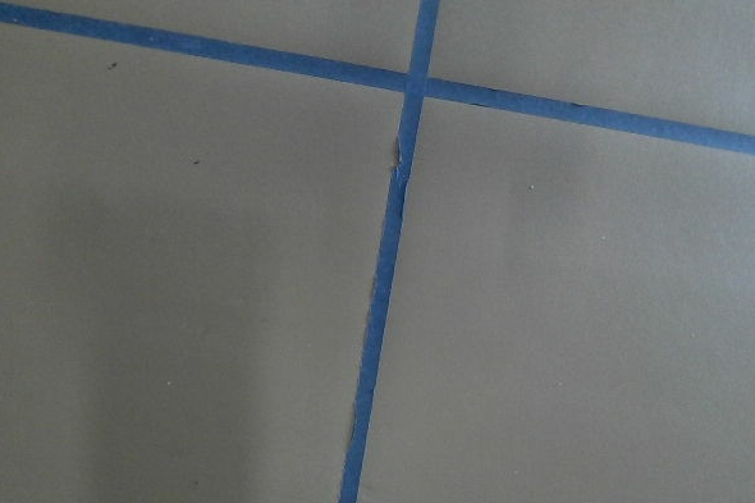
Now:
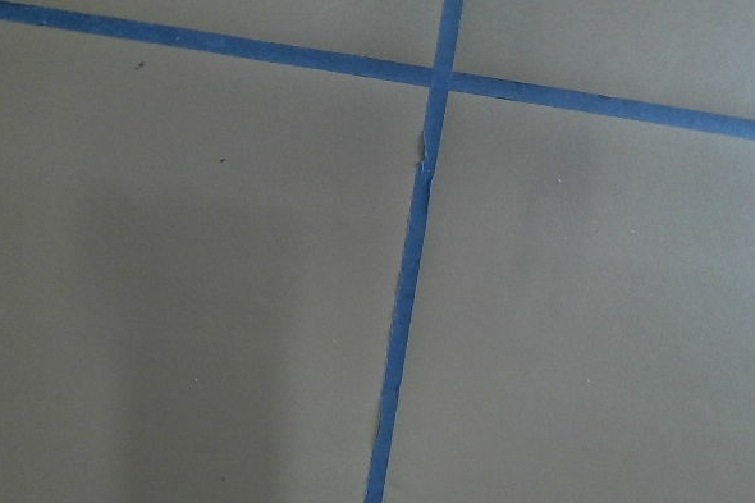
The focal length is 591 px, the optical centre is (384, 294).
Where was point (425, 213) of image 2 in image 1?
[400, 217]
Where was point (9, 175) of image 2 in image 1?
out of view
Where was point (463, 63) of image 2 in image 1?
[439, 69]
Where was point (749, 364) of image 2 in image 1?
[715, 368]
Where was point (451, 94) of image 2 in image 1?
[426, 99]
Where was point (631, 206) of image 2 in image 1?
[602, 213]
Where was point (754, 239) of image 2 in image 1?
[721, 246]
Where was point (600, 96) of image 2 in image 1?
[573, 104]
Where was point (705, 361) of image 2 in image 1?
[673, 365]
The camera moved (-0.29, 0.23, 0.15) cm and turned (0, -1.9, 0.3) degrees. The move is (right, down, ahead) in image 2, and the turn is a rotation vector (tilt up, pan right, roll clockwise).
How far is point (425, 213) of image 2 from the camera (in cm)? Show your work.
In image 1: (400, 217)
Lens distortion: small
With the camera's turn undone = (400, 217) rotated by (0, 1.9, -0.3) degrees = (419, 217)
Shift in x = 419 - 425 = -6 px, too small to triangulate
Depth by eye ≈ 32.8 cm
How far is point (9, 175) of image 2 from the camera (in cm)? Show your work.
In image 1: out of view, so can't triangulate
Depth by eye ≈ 32.1 cm
